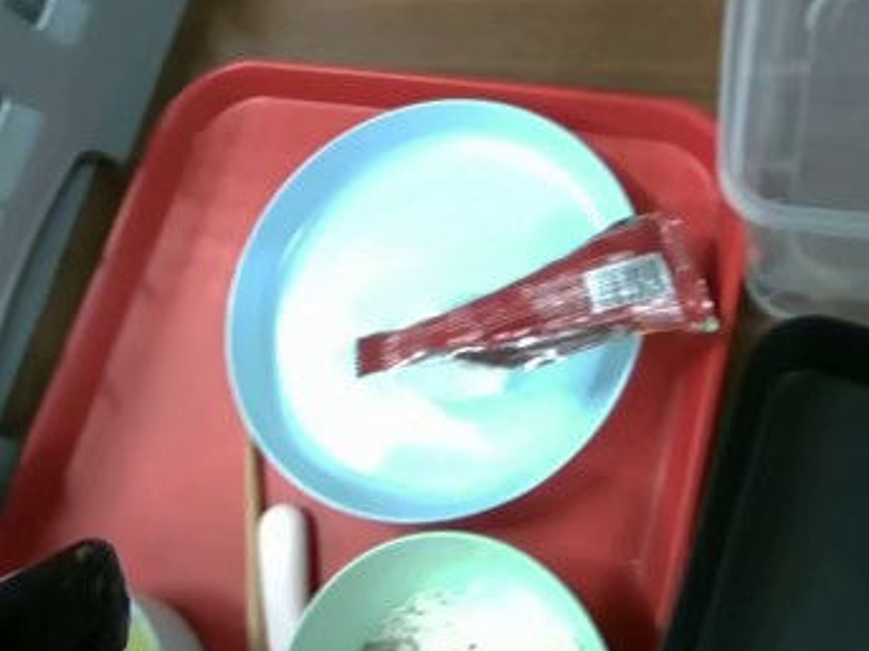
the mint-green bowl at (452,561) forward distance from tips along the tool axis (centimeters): 15
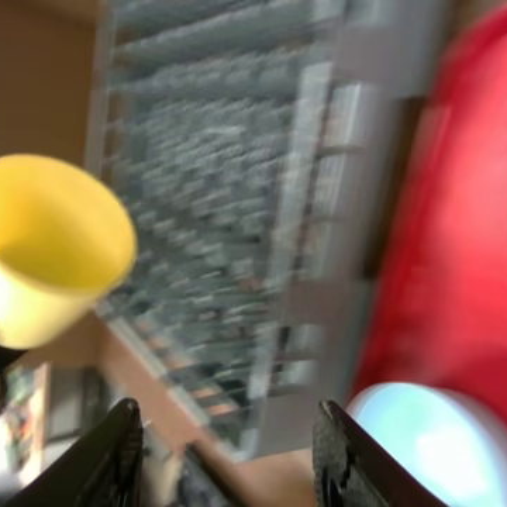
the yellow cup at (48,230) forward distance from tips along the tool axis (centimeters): 14
